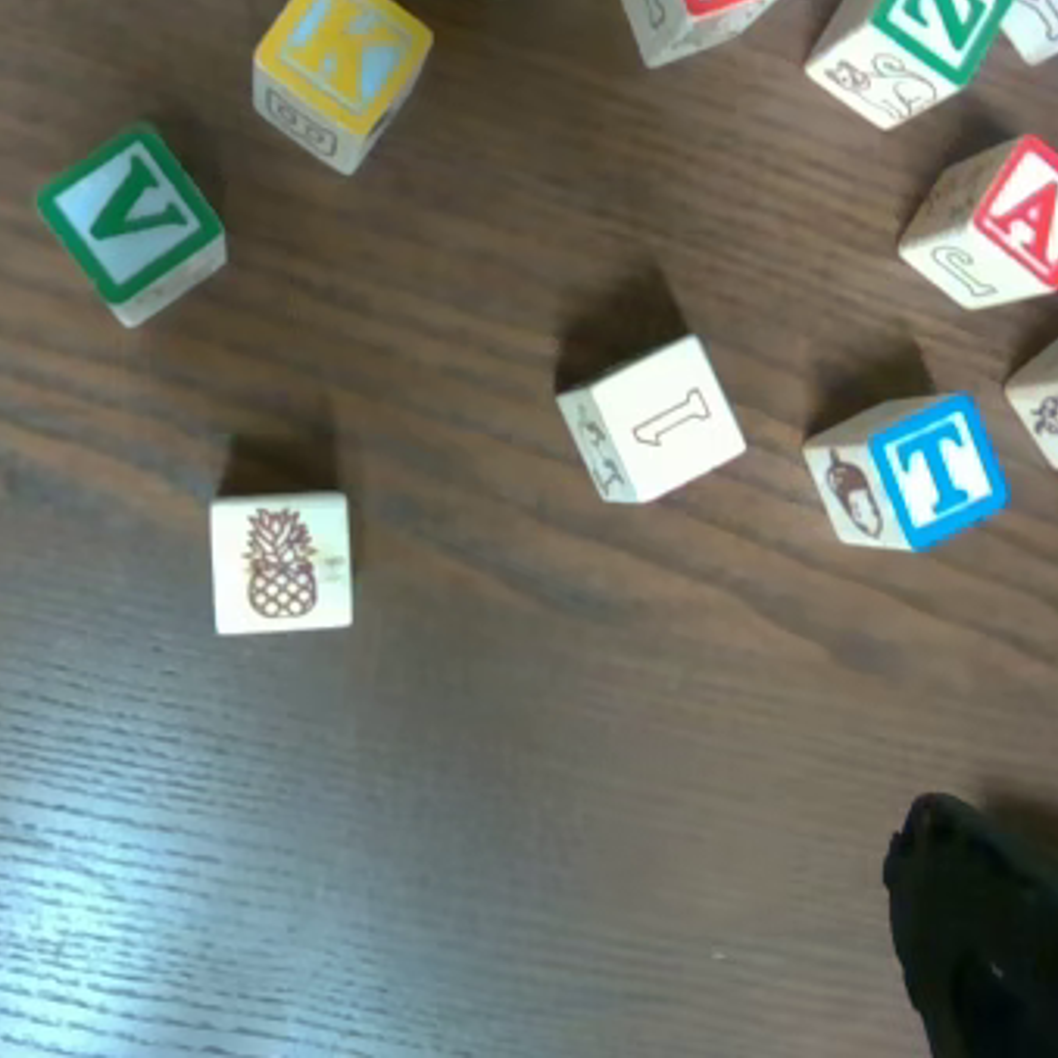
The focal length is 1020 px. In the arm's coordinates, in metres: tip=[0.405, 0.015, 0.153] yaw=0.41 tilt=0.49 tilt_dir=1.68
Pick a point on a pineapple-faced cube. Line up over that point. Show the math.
Pineapple-faced cube: at (285, 563)
Where the gripper would land: (284, 640)
Gap right in the image ≈ -0.002 m
Gap up in the image ≈ 0.021 m
Image right, in the arm's axes = (cos(yaw), sin(yaw)) = (cos(0.41), sin(0.41)) = (0.917, 0.399)
Image up, in the arm's axes = (-sin(yaw), cos(yaw)) = (-0.399, 0.917)
Move = gap right × image right + gap up × image up = -0.002 × (0.917, 0.399) + 0.021 × (-0.399, 0.917) = (-0.010, 0.018) m
Target = tip + move = (0.405, 0.015) + (-0.010, 0.018) = (0.395, 0.033) m
Length of the move = √((-0.010)² + 0.018²) = 0.021 m
Lined up to begin with (within 0.02 m)? 0.021 ≥ 0.02, so no
